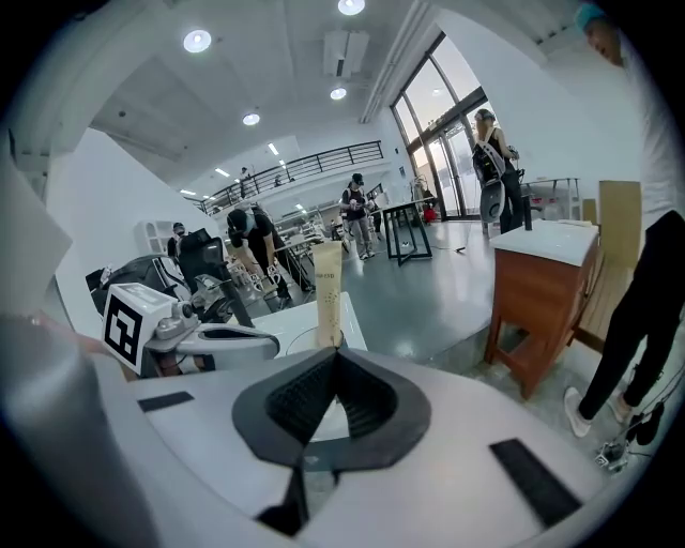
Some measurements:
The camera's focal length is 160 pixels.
<question>Need depth of point (328, 151) from the camera.</question>
<answer>about 525 cm</answer>
<question>Say the depth of point (401, 146).</question>
<answer>about 445 cm</answer>
<question>Looking at this photo, would you say point (275, 193) is nearer to the camera than point (438, 325)? Write 1 for yes and 0 for no.</question>
<answer>0</answer>
